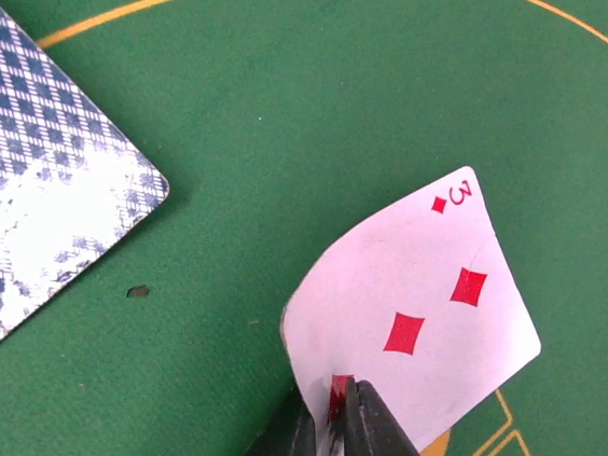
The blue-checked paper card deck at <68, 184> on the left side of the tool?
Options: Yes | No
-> Yes
